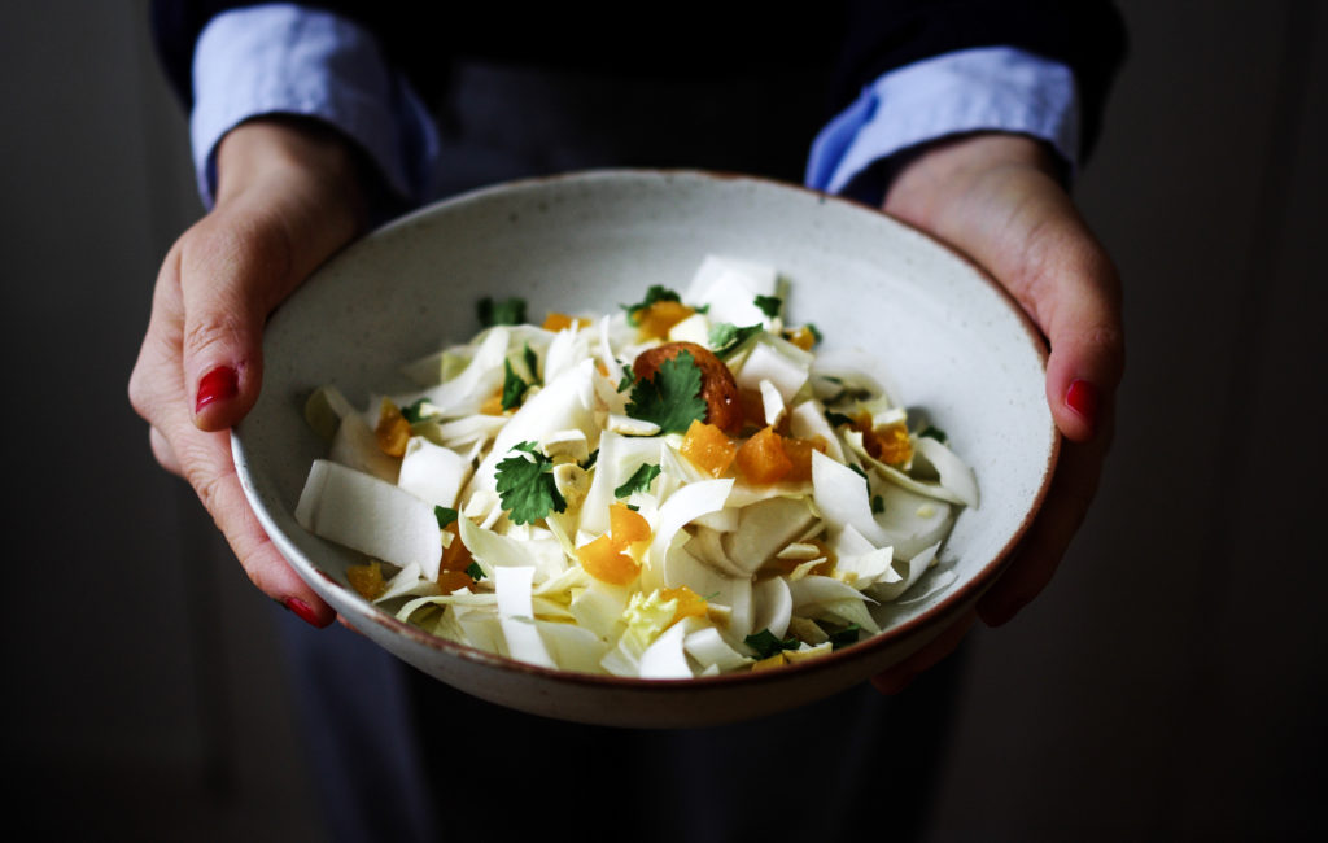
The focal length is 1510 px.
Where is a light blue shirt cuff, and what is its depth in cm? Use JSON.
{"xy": [946, 113], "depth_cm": 55.5}
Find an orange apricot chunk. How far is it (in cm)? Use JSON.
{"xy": [710, 380], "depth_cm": 47.1}
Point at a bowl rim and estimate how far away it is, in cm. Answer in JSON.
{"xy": [734, 678], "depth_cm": 37.8}
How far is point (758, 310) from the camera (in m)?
0.517
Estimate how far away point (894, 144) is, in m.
0.568
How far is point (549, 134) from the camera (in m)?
0.673
